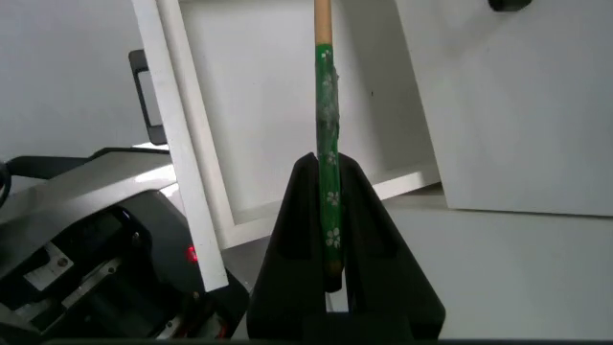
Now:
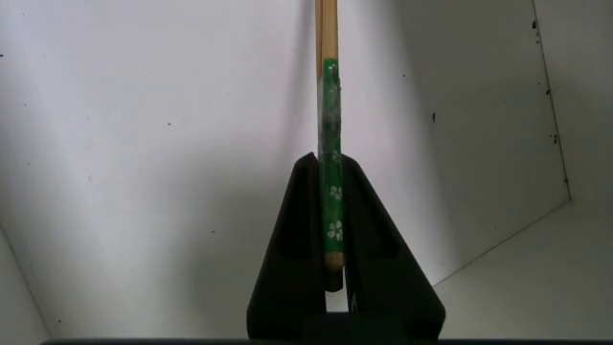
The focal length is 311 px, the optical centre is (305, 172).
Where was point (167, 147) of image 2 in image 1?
[255, 84]
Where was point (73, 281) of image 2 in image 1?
[218, 131]
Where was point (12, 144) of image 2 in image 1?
[205, 79]
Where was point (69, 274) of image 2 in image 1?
[217, 129]
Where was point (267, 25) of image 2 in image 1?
[296, 41]
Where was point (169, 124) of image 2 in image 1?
[257, 76]
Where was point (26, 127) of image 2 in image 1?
[209, 74]
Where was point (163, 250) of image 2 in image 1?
[251, 124]
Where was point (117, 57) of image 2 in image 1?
[241, 51]
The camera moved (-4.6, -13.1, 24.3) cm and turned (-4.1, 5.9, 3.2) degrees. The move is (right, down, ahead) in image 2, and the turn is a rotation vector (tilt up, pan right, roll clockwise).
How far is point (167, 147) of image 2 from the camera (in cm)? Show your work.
Match in image 1: (255, 84)
Lens distortion: small
Without the rotation = (255, 84) rotated by (4.1, -5.9, -3.2) degrees = (214, 61)
Parallax in y = 61 − 147 = -86 px
Pixels from centre = 61 − 172 = -111 px
Depth = (focal length × move down − pixels from centre × move ahead) ÷ parallax = (311 × (-13.1) − (-111) × 24.3) ÷ (-86) = (-4074.1 − (-2697.3)) ÷ (-86) = -1376.8 ÷ (-86) = 16.0 cm
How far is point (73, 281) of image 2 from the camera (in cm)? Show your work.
Match in image 1: (218, 131)
Lens distortion: small
Without the rotation = (218, 131) rotated by (4.1, -5.9, -3.2) degrees = (178, 112)
Parallax in y = 112 − 281 = -169 px
Pixels from centre = 112 − 172 = -60 px
Depth = (focal length × move down − pixels from centre × move ahead) ÷ parallax = (311 × (-13.1) − (-60) × 24.3) ÷ (-169) = (-4074.1 − (-1458)) ÷ (-169) = -2616.1 ÷ (-169) = 15.5 cm
